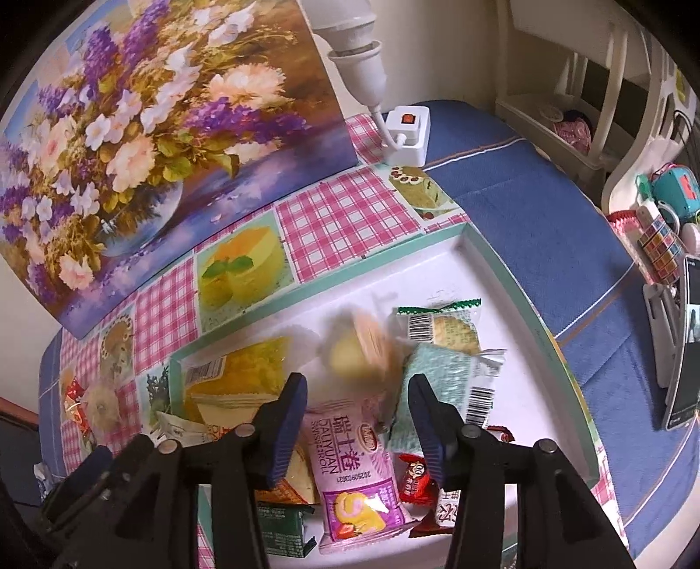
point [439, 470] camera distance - 6.7 centimeters
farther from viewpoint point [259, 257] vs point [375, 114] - point [259, 257]
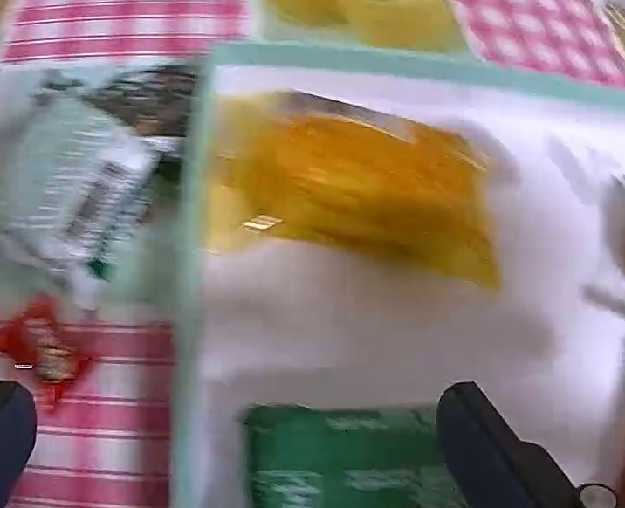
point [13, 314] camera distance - 17.8 centimeters
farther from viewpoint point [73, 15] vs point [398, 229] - point [73, 15]
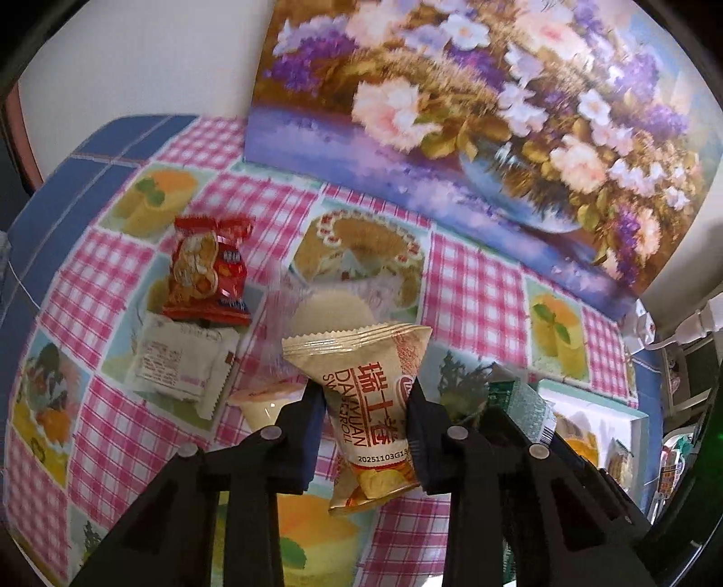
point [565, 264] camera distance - 28.0 centimeters
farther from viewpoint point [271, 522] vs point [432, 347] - point [432, 347]
